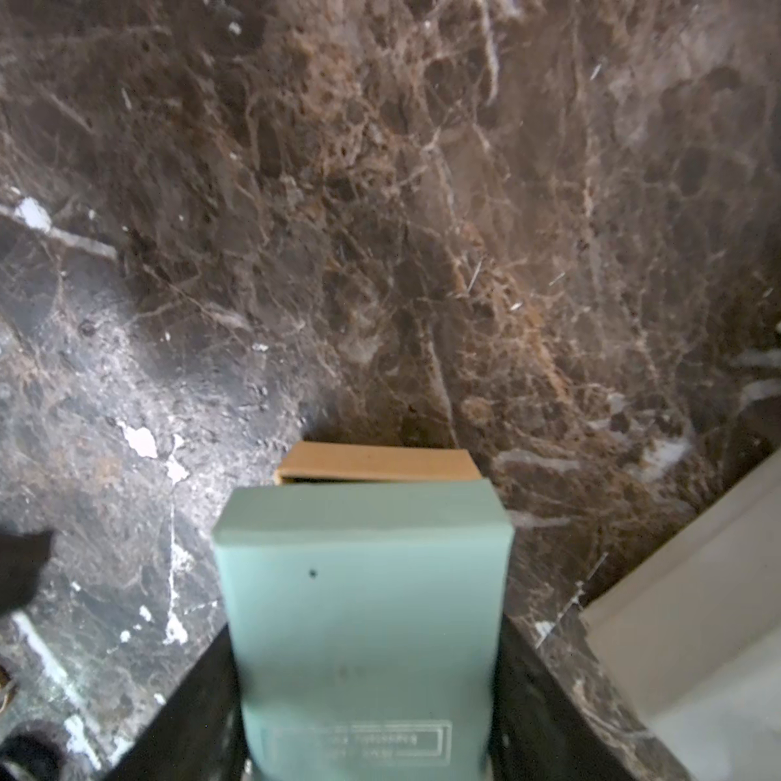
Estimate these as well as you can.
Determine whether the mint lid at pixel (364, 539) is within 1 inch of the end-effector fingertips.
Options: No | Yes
No
